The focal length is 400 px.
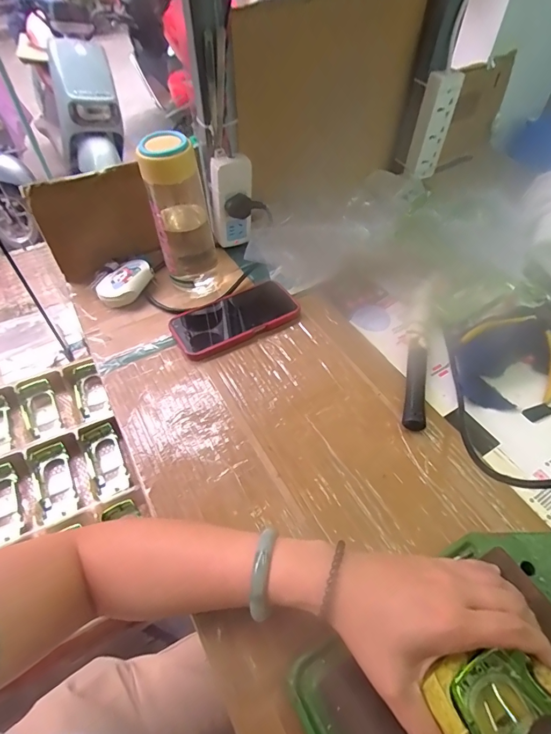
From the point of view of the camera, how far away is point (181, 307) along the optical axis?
1.866ft

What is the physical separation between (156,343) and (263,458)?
0.214 meters

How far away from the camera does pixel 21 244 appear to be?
235.5cm

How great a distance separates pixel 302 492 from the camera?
396mm

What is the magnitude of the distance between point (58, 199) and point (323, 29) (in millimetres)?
432

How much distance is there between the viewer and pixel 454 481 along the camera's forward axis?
40.3 centimetres

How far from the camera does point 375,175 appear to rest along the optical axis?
0.707 m

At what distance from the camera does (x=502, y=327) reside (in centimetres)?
50.6

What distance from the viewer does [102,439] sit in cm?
69.9

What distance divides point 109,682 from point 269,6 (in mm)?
815

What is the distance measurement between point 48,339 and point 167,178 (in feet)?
4.630

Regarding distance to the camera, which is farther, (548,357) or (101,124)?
(101,124)

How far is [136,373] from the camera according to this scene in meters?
0.481

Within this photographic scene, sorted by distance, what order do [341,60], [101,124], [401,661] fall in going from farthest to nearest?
[101,124]
[341,60]
[401,661]

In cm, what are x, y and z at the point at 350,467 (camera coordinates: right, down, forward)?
(7.8, 10.4, 41.5)

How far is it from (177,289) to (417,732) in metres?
0.524

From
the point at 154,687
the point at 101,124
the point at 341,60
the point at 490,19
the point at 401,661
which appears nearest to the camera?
the point at 401,661

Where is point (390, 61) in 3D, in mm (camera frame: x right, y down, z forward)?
(181, -481, 629)

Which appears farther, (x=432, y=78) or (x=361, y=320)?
(x=432, y=78)

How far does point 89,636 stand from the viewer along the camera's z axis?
1.814 feet

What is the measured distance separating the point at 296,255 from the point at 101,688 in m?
0.595

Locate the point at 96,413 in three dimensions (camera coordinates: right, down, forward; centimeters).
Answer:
(-33.1, 8.6, 73.9)
